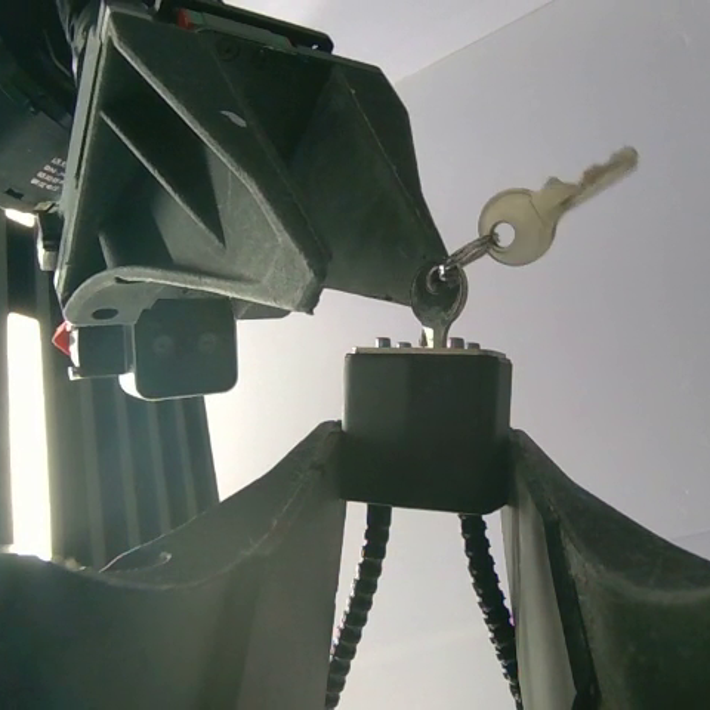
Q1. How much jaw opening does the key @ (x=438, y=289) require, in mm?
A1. 12 millimetres.

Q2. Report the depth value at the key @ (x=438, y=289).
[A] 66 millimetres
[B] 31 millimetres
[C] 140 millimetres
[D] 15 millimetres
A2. [C]

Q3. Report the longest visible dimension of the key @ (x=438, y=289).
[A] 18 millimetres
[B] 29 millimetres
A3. [A]

